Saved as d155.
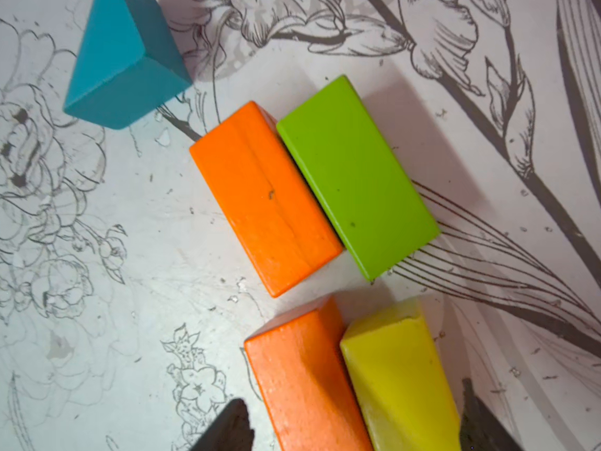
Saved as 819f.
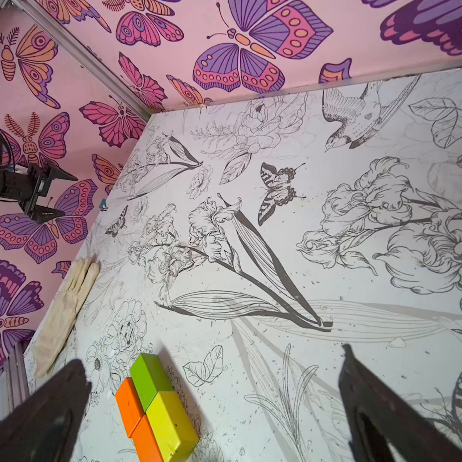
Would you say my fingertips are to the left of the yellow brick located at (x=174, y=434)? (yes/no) No.
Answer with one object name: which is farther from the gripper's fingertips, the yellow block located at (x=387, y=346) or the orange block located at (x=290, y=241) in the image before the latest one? The orange block.
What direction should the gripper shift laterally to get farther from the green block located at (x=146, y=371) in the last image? Right.
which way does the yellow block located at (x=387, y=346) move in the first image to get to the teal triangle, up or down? Up.
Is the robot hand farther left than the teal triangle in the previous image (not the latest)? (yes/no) No.
